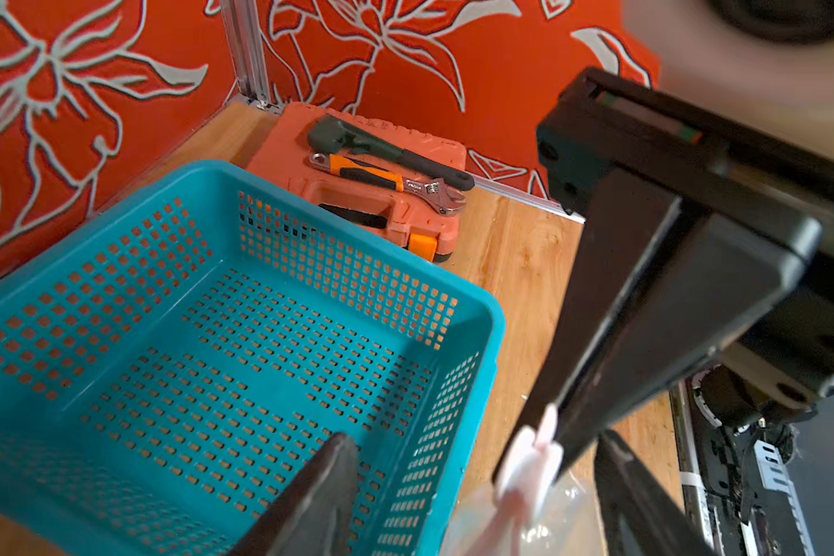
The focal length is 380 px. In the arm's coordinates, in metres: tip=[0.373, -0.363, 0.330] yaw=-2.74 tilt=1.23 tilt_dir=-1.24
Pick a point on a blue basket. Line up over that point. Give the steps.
Blue basket: at (141, 383)
Where the gripper would land: (404, 553)
Gap right in the image ~ -0.246 m
Gap up in the image ~ 0.116 m
Image right, in the arm's axes = (cos(yaw), sin(yaw)) = (cos(-2.74), sin(-2.74)) = (-0.920, -0.391)
Image up, in the arm's axes = (-sin(yaw), cos(yaw)) = (0.391, -0.920)
Move = gap right * image right + gap up * image up = -0.246 * (-0.920, -0.391) + 0.116 * (0.391, -0.920) = (0.272, -0.011) m
New position = tip + move = (0.373, -0.363) + (0.272, -0.011) = (0.645, -0.374) m
Length of the move = sqrt(0.272**2 + (-0.011)**2) = 0.272 m
Already lined up (within 0.02 m)? 0.272 >= 0.02, so no
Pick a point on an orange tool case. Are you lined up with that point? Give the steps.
Orange tool case: at (396, 215)
Where the gripper would land: (404, 553)
Gap right in the image ~ -0.046 m
Gap up in the image ~ 0.311 m
Image right, in the arm's axes = (cos(yaw), sin(yaw)) = (cos(-2.74), sin(-2.74)) = (-0.920, -0.391)
Image up, in the arm's axes = (-sin(yaw), cos(yaw)) = (0.391, -0.920)
Move = gap right * image right + gap up * image up = -0.046 * (-0.920, -0.391) + 0.311 * (0.391, -0.920) = (0.164, -0.268) m
New position = tip + move = (0.373, -0.363) + (0.164, -0.268) = (0.537, -0.631) m
Length of the move = sqrt(0.164**2 + (-0.268)**2) = 0.314 m
Lined up (within 0.02 m)? 0.314 >= 0.02, so no
